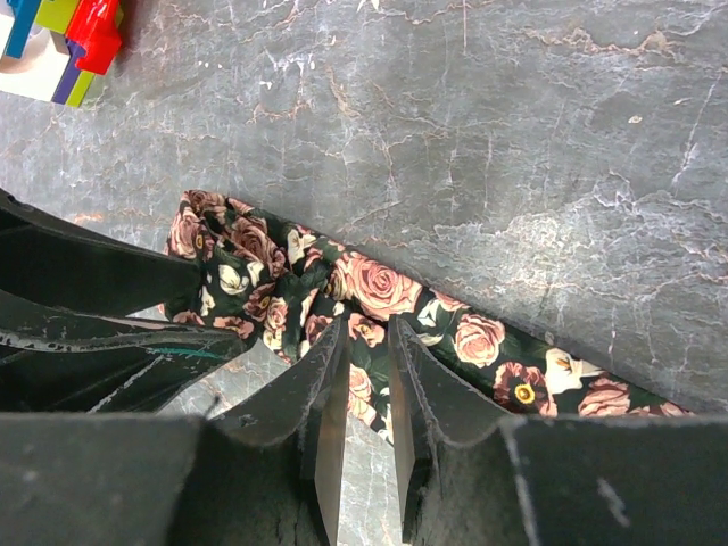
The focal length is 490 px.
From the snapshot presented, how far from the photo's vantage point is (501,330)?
0.17m

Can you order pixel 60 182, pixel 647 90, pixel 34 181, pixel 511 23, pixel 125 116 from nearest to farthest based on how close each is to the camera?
pixel 647 90
pixel 511 23
pixel 125 116
pixel 60 182
pixel 34 181

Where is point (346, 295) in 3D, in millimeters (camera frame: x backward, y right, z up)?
(-218, -8, -10)

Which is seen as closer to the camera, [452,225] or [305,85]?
[452,225]

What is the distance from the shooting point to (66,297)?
0.21 metres

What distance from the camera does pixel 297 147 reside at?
242 millimetres

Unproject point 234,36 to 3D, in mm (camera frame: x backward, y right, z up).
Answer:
(-272, -71, 130)

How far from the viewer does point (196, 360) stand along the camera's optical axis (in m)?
0.20

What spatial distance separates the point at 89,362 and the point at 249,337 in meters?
0.08

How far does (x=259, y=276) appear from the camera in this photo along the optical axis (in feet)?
0.76

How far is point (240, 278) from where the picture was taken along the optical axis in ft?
0.75

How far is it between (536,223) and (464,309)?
4.0 cm

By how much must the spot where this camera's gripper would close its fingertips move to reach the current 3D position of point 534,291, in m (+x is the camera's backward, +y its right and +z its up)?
(-0.020, 0.058, 0.011)

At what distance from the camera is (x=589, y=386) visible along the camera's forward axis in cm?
15.3

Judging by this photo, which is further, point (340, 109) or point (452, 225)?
point (340, 109)

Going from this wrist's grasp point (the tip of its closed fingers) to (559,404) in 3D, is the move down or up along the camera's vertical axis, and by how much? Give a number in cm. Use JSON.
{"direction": "down", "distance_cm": 2.6}

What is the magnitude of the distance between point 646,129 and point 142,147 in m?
0.31

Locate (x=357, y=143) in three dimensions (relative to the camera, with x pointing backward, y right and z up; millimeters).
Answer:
(-218, -3, 57)

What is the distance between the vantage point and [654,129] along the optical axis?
14.5 centimetres

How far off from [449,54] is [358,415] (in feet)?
0.50

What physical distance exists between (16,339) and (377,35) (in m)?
0.17

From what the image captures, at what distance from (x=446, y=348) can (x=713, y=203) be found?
98mm

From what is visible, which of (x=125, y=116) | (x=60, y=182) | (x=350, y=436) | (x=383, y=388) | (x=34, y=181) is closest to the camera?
(x=383, y=388)

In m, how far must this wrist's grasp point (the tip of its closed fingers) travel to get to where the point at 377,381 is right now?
0.06

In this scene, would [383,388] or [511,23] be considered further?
[383,388]

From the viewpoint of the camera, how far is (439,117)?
0.19m

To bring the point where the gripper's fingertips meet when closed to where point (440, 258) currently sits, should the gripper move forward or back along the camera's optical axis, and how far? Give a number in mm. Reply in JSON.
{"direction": "forward", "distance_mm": 43}
